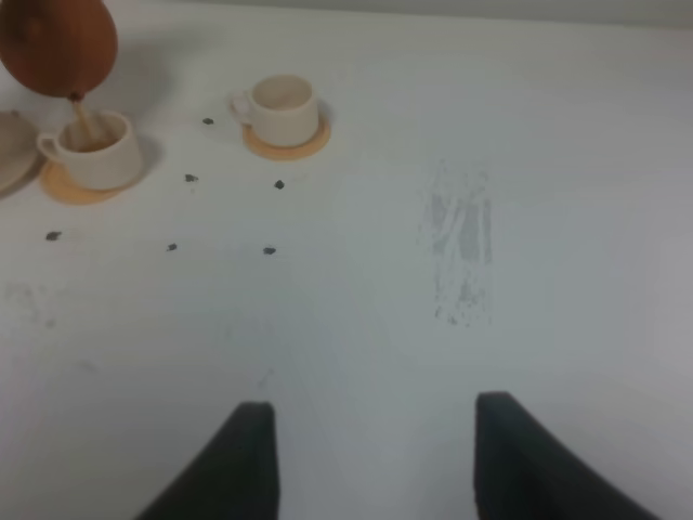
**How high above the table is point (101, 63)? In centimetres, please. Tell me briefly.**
It's 9.2 centimeters up.

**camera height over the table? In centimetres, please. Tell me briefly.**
It's 32.8 centimeters up.

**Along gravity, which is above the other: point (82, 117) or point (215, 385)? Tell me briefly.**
It's point (82, 117).

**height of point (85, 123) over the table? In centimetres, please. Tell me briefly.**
Its height is 4.2 centimeters.

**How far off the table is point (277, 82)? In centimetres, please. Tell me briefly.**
It's 3.9 centimeters up.

